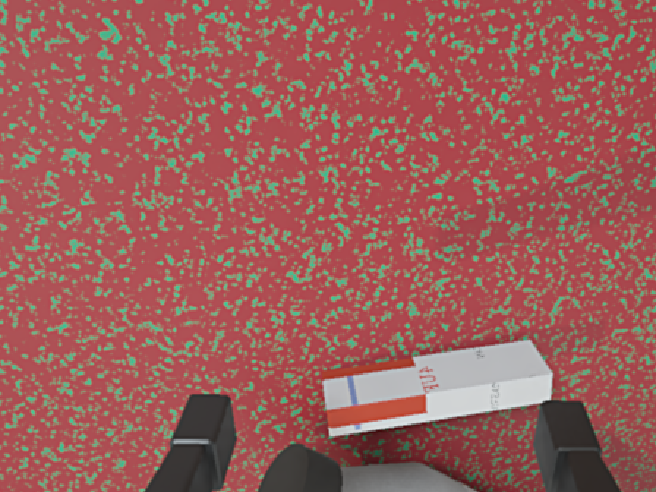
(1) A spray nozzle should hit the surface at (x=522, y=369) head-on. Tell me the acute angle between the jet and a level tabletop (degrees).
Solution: 0°
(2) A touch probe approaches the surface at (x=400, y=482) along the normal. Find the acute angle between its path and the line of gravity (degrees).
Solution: 85°
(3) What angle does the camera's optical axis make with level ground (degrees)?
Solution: 64°
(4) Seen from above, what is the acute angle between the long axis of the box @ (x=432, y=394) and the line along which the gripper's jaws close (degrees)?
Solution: 4°
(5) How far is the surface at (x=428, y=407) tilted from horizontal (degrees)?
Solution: 0°
